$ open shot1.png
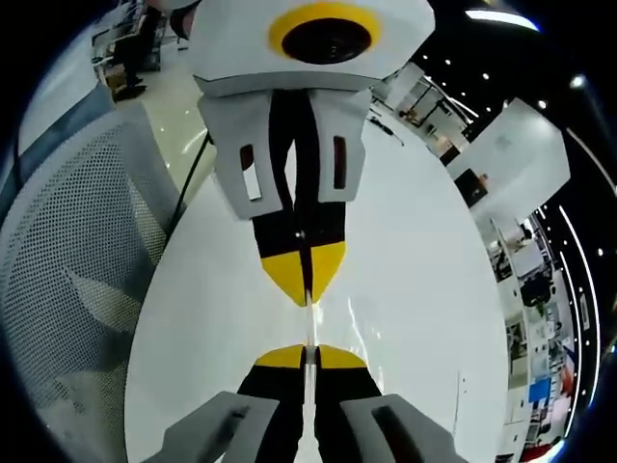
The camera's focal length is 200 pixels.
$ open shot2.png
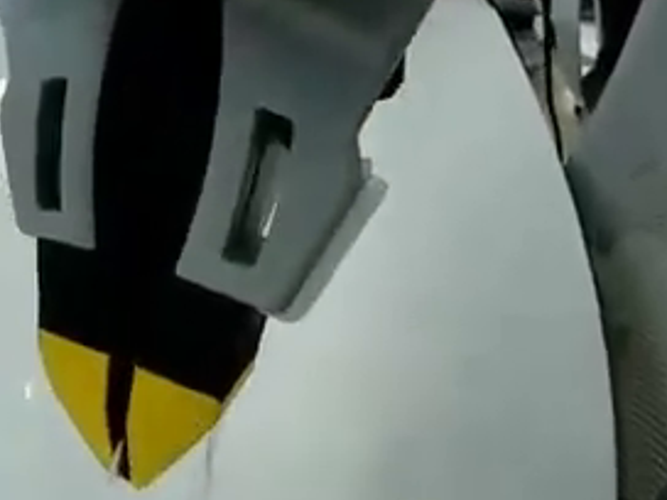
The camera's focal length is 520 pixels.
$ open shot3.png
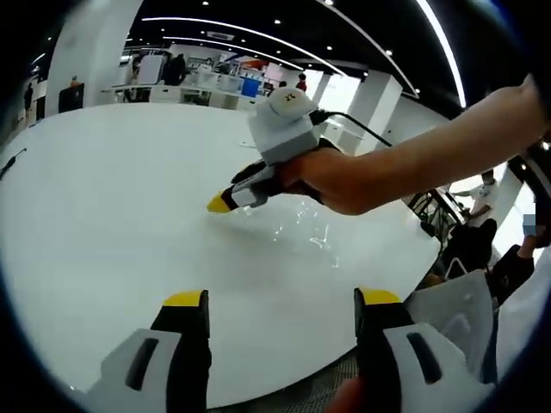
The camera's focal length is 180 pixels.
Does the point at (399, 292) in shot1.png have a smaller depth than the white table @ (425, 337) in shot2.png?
nope
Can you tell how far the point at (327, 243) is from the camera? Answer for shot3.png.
320mm
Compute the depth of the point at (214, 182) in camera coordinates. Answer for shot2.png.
92mm
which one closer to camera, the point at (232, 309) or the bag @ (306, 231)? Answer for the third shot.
the point at (232, 309)
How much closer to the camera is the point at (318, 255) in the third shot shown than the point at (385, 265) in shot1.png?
56mm
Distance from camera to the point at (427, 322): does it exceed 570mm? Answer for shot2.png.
nope
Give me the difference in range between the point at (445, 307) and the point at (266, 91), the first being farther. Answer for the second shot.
187mm
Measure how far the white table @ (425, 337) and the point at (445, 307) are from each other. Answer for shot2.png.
22mm
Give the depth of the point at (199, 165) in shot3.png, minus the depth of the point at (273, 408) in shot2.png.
135mm
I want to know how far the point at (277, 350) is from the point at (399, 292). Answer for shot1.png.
294mm
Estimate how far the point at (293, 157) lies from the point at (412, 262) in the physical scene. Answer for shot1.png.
328mm
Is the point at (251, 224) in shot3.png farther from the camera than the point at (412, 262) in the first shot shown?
nope
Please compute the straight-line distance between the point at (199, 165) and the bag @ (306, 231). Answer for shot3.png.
273mm
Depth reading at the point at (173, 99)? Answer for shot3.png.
1652mm
